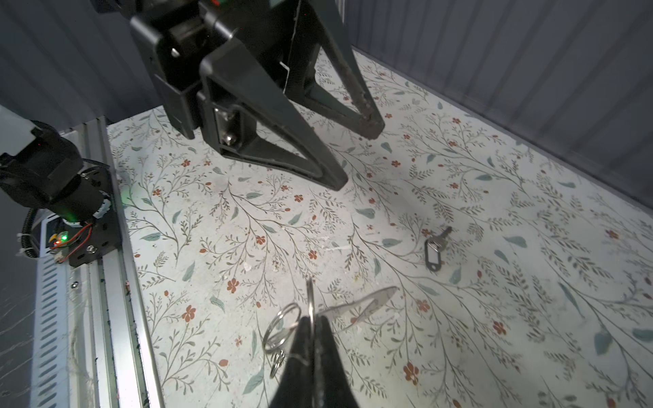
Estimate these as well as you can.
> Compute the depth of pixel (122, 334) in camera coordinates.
around 30.3 cm
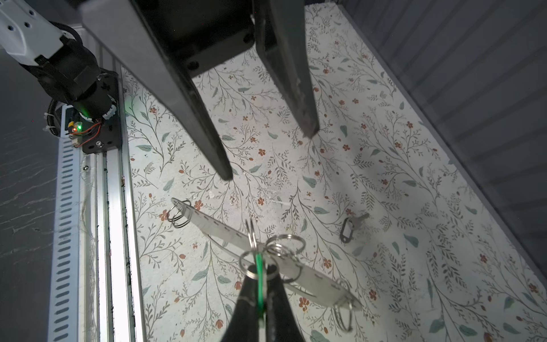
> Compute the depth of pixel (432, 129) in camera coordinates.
around 50.8 cm
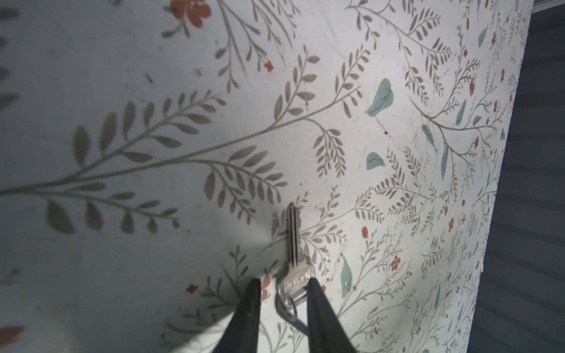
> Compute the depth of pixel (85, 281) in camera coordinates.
around 6.2 cm
